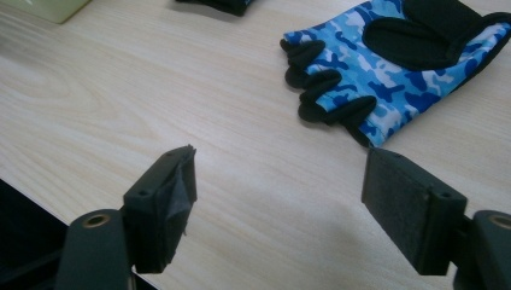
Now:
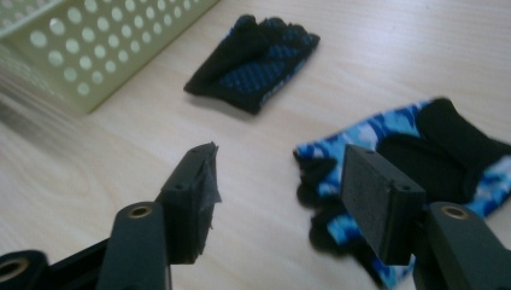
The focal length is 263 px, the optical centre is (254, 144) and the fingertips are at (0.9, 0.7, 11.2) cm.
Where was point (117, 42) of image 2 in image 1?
out of view
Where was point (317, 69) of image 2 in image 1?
out of view
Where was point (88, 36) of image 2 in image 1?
out of view
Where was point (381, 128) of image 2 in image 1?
[368, 13]
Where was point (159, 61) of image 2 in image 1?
out of view
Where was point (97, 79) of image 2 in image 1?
out of view
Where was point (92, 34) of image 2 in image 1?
out of view
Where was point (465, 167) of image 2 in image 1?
[448, 40]
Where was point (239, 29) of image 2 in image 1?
out of view
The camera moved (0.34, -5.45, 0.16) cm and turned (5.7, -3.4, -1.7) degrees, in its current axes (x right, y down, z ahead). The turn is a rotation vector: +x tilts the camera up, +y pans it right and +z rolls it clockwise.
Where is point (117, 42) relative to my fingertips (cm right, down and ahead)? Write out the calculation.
Match in image 1: out of view, so can't triangulate
Depth ≈ 22.3 cm
Right of the camera ≈ -11.8 cm
Down from the camera ≈ -8.7 cm
From the fingertips = (right, down, depth) − fingertips = (-11.8, -8.7, 22.3) − (0.9, 0.7, 11.2) = (-12.7, -9.4, 11.1) cm
Between the fingers? no
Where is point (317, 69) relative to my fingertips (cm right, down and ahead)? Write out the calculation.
Match in image 1: out of view, so can't triangulate
Depth ≈ 22.6 cm
Right of the camera = (x − centre x) × depth ÷ focal length = (317 − 254) × 22.6 ÷ 263 = 5.4 cm
Down from the camera = (y − centre y) × depth ÷ focal length = (69 − 144) × 22.6 ÷ 263 = -6.4 cm
From the fingertips = (right, down, depth) − fingertips = (5.4, -6.4, 22.6) − (0.9, 0.7, 11.2) = (4.5, -7.1, 11.4) cm
Between the fingers? no
